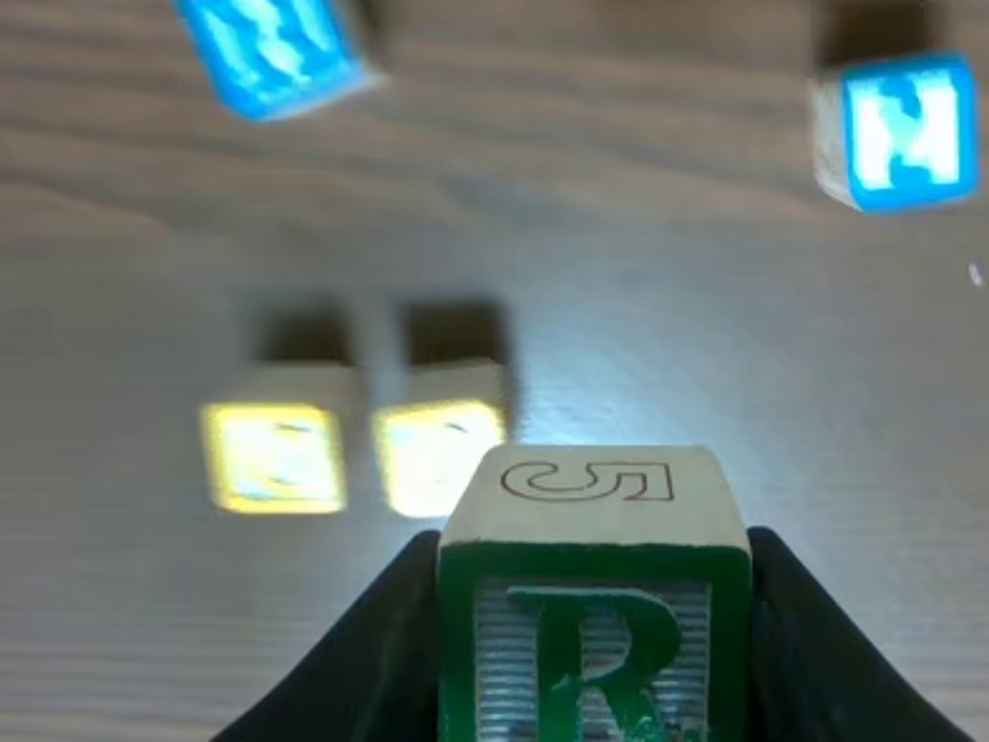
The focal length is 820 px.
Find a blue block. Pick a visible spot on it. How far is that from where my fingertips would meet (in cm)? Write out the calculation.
Where the fingertips would meet: pixel (569, 579), depth ≈ 9.5 cm
Blue block: pixel (260, 8), depth ≈ 18.1 cm
Forward = object depth − fingertip depth = 18.1 − 9.5 = 8.6 cm
Right of the fingertips ≈ -7.0 cm
Down from the fingertips ≈ -9.6 cm
Distance = √(forward² + right² + down²) = √(8.6² + (-7.0)² + (-9.6)²) = 14.7 cm
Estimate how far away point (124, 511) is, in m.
0.248
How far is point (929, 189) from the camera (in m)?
0.192
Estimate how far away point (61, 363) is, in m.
0.236
